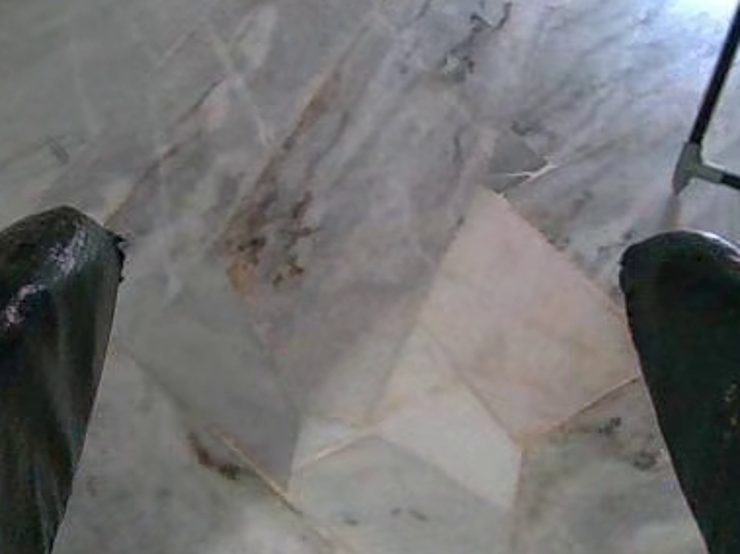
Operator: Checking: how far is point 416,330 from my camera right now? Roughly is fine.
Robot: 97 cm from the camera.
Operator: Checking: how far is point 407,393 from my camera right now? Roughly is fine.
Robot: 92 cm from the camera.
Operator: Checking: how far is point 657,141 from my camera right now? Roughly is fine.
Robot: 114 cm from the camera.
